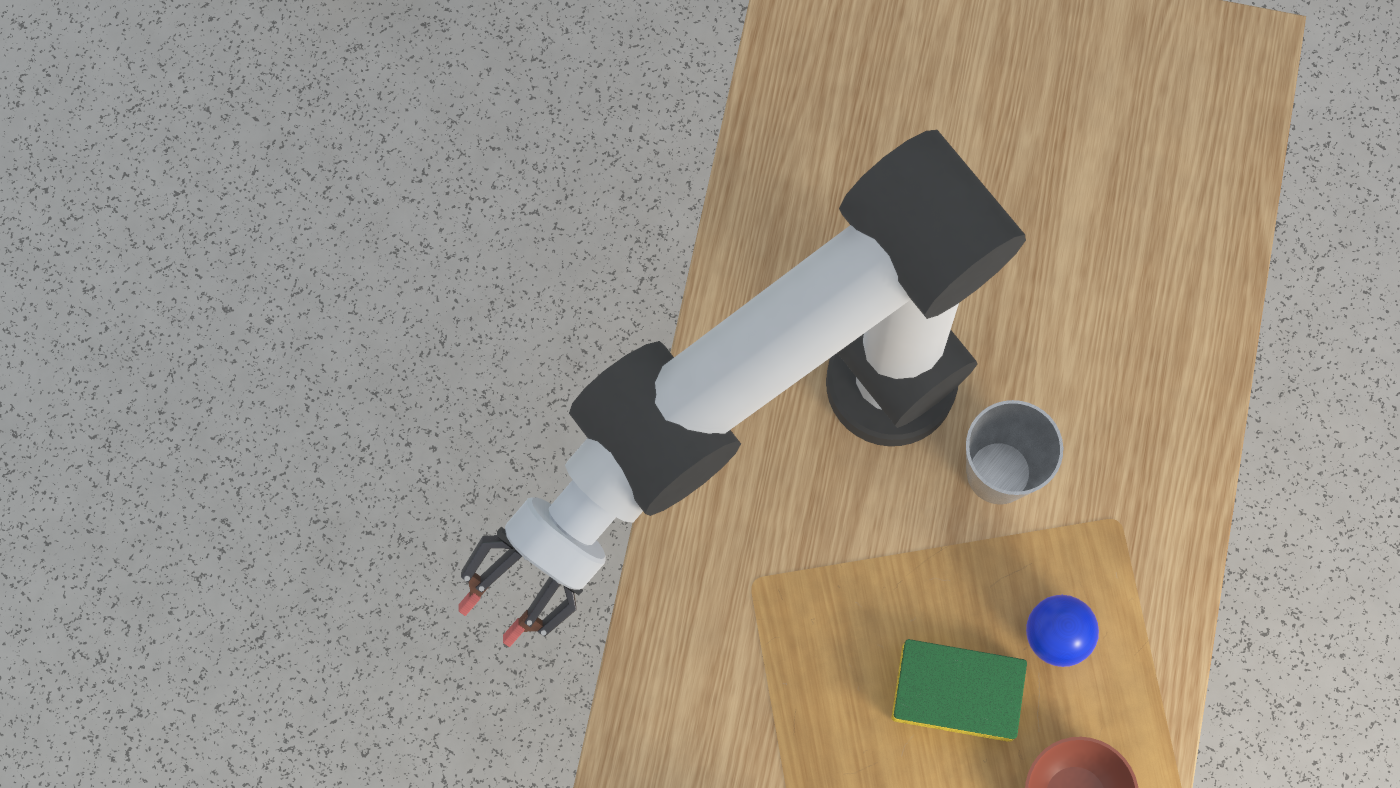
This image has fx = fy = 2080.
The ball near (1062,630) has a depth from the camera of 6.2ft.
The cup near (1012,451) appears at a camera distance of 6.6ft.
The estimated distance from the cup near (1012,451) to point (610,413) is 1.7ft.
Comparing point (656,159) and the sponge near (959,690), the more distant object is point (656,159).
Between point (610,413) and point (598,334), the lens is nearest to point (610,413).
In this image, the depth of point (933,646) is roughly 6.4ft.
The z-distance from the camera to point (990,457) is 6.6ft.
